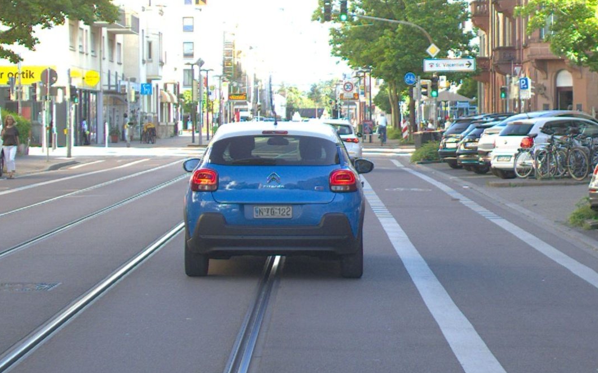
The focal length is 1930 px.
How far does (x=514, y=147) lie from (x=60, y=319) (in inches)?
1234

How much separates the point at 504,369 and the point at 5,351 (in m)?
3.26

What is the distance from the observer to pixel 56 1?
180ft

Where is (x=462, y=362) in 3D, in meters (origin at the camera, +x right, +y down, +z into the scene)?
(1.02, 1.10, 12.09)

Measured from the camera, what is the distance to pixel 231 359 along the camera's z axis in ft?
40.3

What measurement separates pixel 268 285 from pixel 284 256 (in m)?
0.33

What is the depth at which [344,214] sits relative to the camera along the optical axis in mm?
17433

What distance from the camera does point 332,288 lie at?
17.2 m

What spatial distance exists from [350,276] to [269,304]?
285 centimetres

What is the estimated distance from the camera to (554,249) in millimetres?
22912

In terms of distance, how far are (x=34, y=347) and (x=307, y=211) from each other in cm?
479

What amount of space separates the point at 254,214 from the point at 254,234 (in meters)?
0.18

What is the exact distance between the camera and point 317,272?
1873cm

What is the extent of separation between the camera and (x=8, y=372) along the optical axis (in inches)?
459

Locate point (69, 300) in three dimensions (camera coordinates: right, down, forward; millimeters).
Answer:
(-1907, 939, 16177)

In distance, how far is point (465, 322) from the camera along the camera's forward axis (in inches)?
575

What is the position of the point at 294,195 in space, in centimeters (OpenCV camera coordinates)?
(-5, 8, 1742)

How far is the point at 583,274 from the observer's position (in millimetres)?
19675
